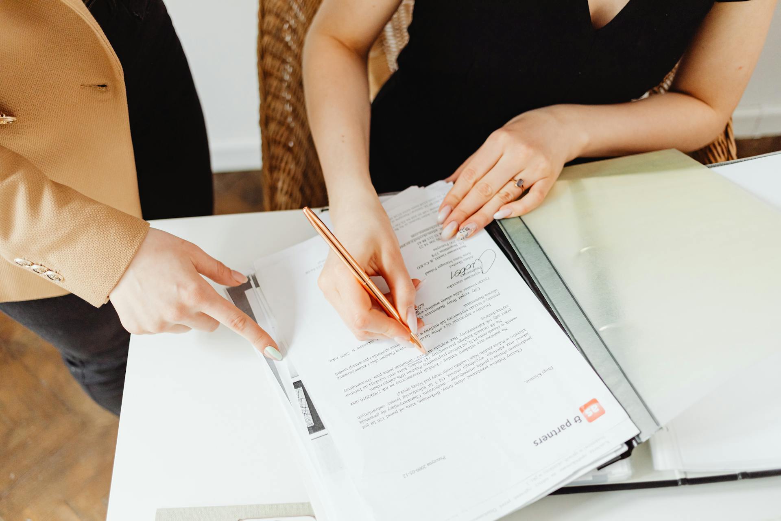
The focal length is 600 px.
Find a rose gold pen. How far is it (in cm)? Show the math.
Pixel: (358, 273)
Edge pixels: (304, 208), (426, 351)
Apparent size = √((426 - 304)² + (351 - 208)²) = 188 px
True size ≈ 13.6 cm
Distance from the camera = focal length · true size / apparent size = 600 · 13.6 / 188 = 43.4 cm
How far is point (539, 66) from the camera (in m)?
0.606
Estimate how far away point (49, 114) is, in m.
0.448
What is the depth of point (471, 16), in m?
0.589
